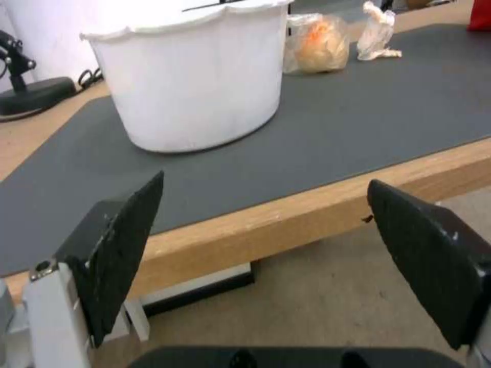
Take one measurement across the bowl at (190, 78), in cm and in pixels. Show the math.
True span: about 17.2 cm
Edges: (112, 99), (283, 54)
Span in the image = sqrt((283 - 112)^2 + (99 - 54)^2) = 177 px
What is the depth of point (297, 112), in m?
0.286
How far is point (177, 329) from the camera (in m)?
1.007
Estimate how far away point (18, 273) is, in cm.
15.5
